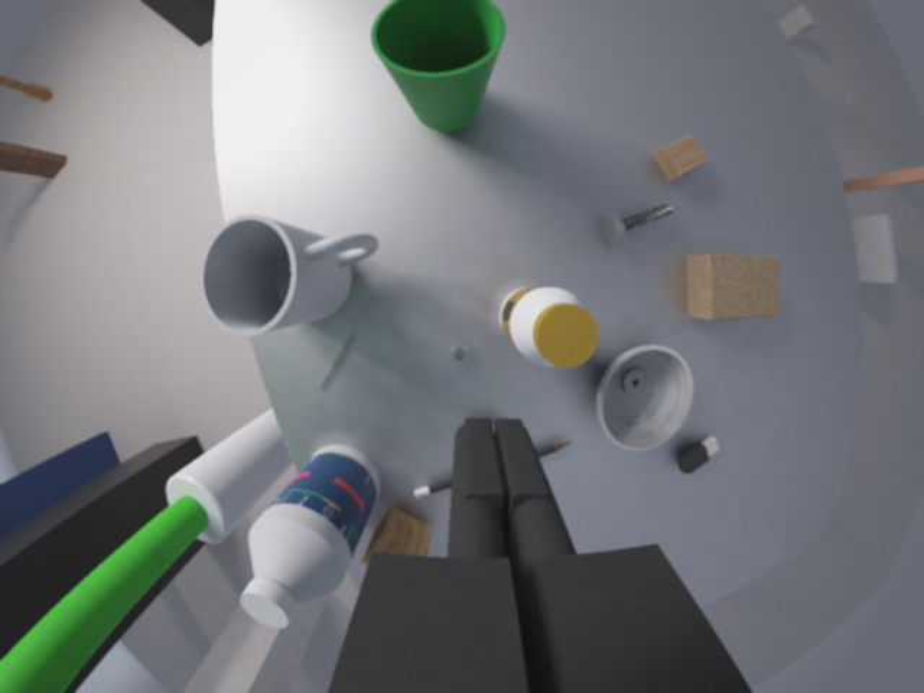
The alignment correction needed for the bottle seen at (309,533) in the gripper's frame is ten centimetres left and nine centimetres down.
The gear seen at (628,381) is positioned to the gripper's right.
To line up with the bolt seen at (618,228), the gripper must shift right.
